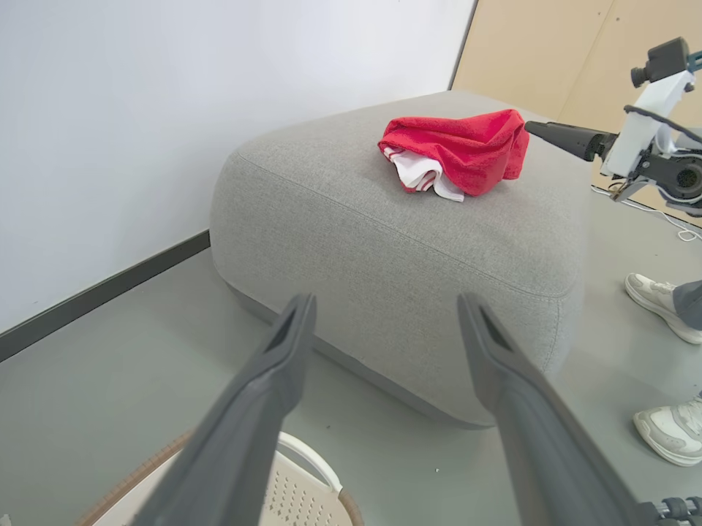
est. distance the surface at (412, 401) to the surface at (415, 351) (centimeters) = 13
lens-to-surface at (412, 401) distance (centimeters) = 55
the surface at (341, 356) compared to the surface at (478, 270), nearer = surface at (478, 270)
the surface at (332, 284) depth (centimeters) = 49
